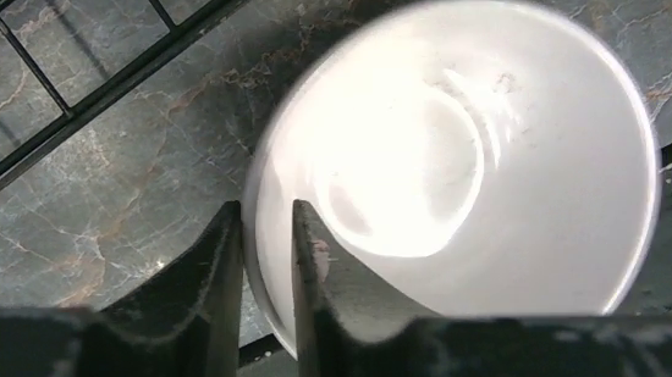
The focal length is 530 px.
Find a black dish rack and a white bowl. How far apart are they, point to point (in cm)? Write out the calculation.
Black dish rack: at (194, 25), depth ≈ 16.4 cm
White bowl: at (461, 143), depth ≈ 16.4 cm
Offset across the image ≈ 9.1 cm
Depth offset = 16.4 - 16.4 = 0.0 cm
Distance = √(offset across the image² + depth offset²) = √(9.1² + 0.0²) = 9.1 cm
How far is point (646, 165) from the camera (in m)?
0.141
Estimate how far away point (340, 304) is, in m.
0.079
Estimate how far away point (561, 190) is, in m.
0.155
